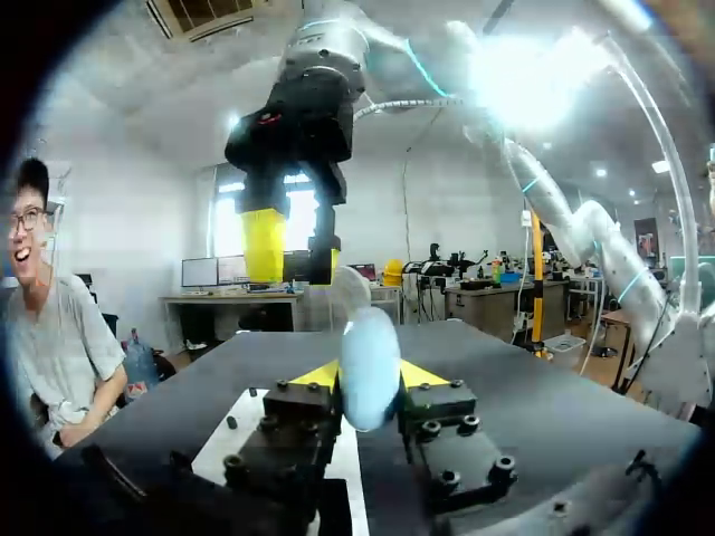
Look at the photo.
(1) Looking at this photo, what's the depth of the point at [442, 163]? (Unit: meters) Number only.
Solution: 2.79
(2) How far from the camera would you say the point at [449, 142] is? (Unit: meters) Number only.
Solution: 2.78
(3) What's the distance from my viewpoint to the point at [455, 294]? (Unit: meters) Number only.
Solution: 1.69
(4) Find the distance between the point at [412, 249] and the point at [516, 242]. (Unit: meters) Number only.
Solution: 1.55
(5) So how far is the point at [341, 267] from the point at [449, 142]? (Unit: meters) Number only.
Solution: 2.66
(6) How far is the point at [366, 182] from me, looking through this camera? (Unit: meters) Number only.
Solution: 2.80
